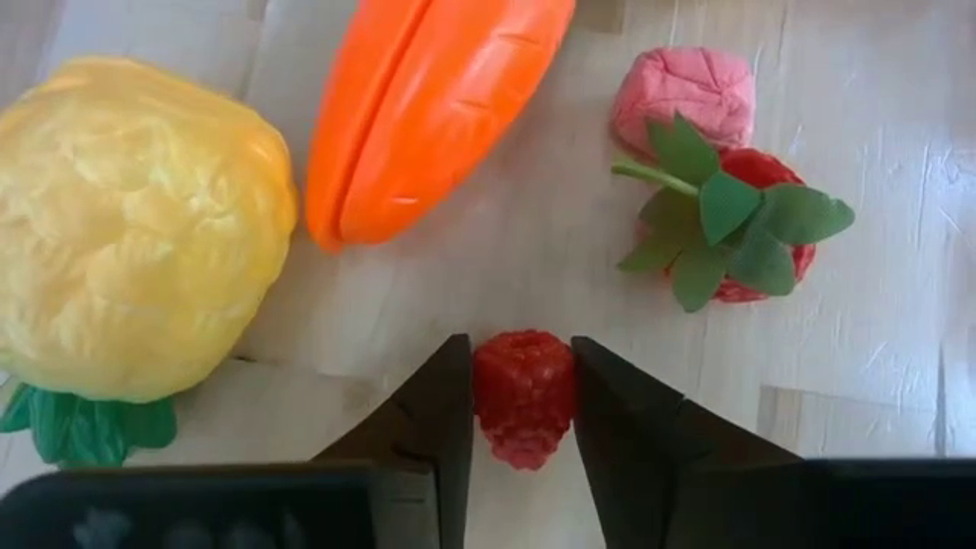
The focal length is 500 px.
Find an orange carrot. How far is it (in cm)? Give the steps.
Pixel: (414, 107)
Edges: (329, 74), (494, 143)
Size in the image = sqrt((494 - 329)**2 + (143 - 74)**2) = 179 px
True size ~ 3.1 cm
Distance = focal length * true size / size in the image = 500 * 3.1 / 179 = 8.7 cm
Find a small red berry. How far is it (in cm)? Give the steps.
Pixel: (522, 395)
Edges: (523, 330), (523, 468)
Size in the image = 468 - 330 = 138 px
True size ~ 2.7 cm
Distance = focal length * true size / size in the image = 500 * 2.7 / 138 = 9.8 cm
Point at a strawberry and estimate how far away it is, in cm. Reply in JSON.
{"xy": [748, 229], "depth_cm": 8.9}
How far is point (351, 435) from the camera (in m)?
0.06
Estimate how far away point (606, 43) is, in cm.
12.2
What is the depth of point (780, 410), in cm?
11.5
